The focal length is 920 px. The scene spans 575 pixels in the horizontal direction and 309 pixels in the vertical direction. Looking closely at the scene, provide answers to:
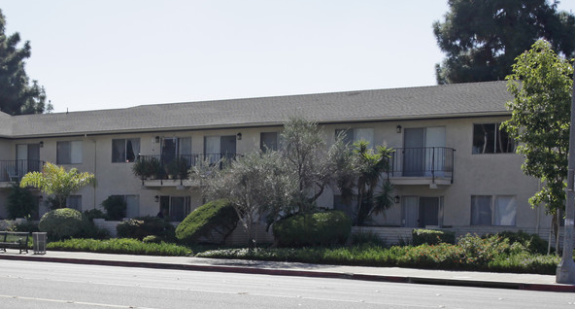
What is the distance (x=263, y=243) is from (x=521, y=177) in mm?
9520

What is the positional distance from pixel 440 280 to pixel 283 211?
35.9 feet

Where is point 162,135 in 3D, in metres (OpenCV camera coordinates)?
(-5.56, -0.84, 40.77)

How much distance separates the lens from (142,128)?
40.8 metres

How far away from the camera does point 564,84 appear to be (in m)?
25.4

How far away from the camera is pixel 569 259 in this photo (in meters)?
22.0

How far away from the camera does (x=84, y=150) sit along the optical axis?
1704 inches

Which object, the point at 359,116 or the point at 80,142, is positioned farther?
the point at 80,142

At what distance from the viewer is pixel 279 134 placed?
124 feet

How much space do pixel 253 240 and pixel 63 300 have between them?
61.8 feet

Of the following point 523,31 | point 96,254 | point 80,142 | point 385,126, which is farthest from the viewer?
point 523,31

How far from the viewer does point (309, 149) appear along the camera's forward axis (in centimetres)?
3288

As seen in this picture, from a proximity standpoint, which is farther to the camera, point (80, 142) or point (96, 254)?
point (80, 142)

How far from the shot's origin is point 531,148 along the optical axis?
25.8 metres

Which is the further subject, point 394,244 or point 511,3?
point 511,3

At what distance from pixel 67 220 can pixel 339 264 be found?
13.8 meters

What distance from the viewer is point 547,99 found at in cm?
2547

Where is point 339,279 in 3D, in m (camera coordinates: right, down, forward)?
(1.29, 3.17, 23.66)

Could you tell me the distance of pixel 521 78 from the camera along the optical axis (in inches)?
1049

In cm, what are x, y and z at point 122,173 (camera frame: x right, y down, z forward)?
(-757, 87, 4192)

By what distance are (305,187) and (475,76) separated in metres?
26.6

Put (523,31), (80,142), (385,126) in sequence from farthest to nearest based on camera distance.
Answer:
(523,31) → (80,142) → (385,126)

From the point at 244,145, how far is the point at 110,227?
6.64 m
